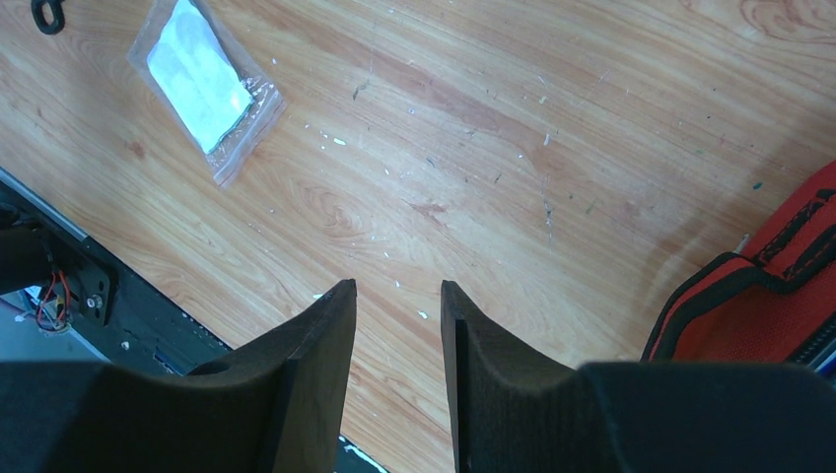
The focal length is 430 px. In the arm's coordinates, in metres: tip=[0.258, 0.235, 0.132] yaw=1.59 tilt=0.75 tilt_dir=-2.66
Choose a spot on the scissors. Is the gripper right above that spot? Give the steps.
Scissors: pixel (50, 29)
Going straight down, the gripper lands at: (478, 230)
Offset right in the picture ≈ -0.368 m
Offset up in the picture ≈ 0.145 m
Picture right, in the arm's axes = (cos(yaw), sin(yaw)) = (cos(1.59), sin(1.59)) = (-0.019, 1.000)
Picture up, in the arm's axes = (-sin(yaw), cos(yaw)) = (-1.000, -0.019)
Move = offset right × picture right + offset up × picture up = -0.368 × (-0.019, 1.000) + 0.145 × (-1.000, -0.019) = (-0.138, -0.371) m
Target = tip + move = (0.258, 0.235) + (-0.138, -0.371) = (0.120, -0.136) m
Length of the move = √((-0.138)² + (-0.371)²) = 0.396 m
Lined up (within 0.02 m)? 0.396 ≥ 0.02, so no
